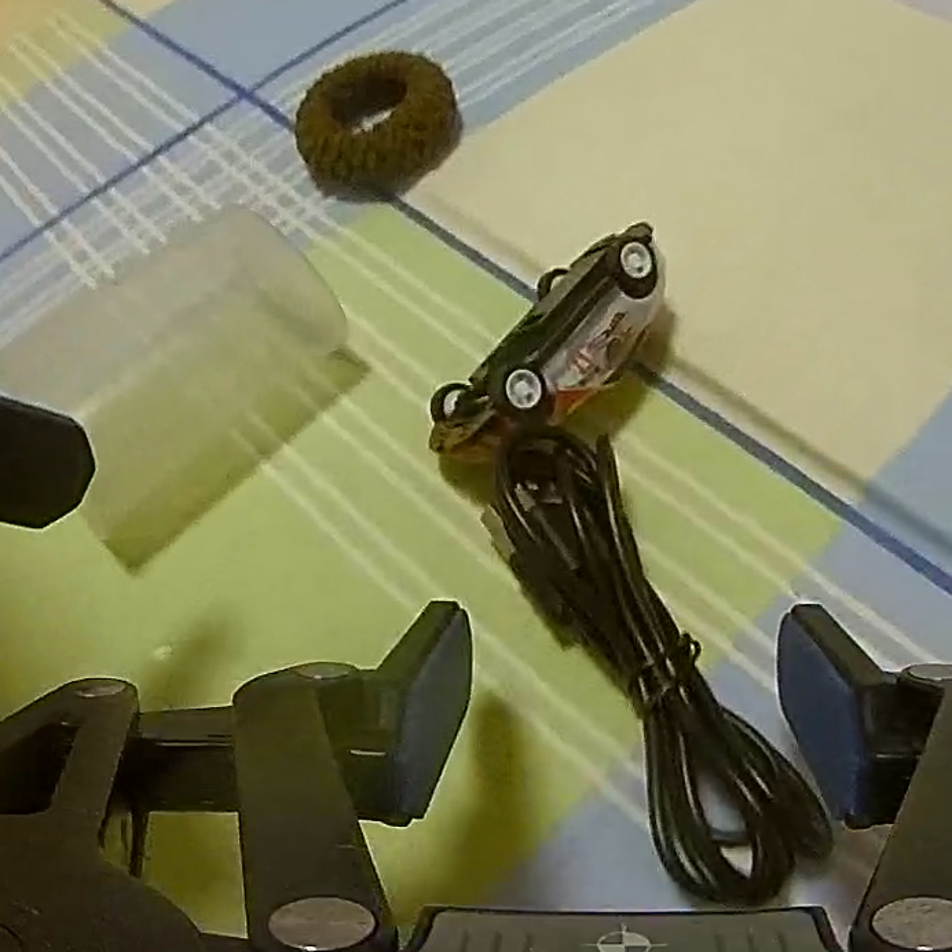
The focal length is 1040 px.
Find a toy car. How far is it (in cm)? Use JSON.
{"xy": [571, 343], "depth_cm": 20.6}
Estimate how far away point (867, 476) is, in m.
0.214
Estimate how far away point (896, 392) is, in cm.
22.7
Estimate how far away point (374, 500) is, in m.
0.212
